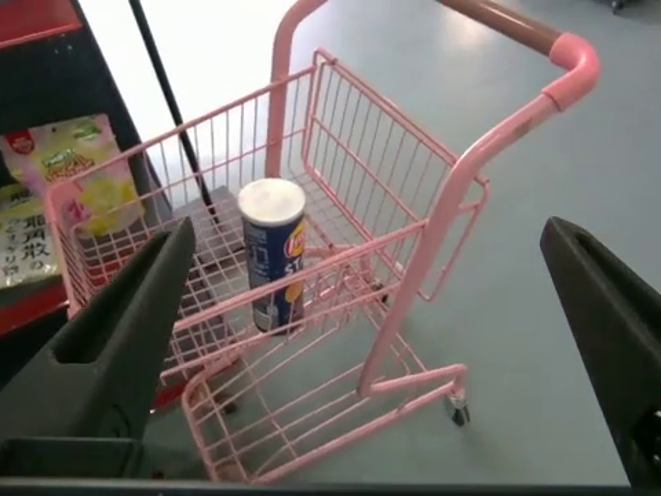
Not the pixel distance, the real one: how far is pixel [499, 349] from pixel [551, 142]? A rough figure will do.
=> ~96 cm
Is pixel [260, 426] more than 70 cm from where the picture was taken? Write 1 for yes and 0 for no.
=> 1
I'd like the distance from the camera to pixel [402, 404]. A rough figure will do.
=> ~102 cm
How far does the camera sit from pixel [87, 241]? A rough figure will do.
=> ~83 cm
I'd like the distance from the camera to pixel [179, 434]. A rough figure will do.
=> ~108 cm
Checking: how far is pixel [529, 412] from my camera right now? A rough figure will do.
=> ~114 cm
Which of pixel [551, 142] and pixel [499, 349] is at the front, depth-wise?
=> pixel [499, 349]
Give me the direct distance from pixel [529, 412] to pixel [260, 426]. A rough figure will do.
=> ~67 cm
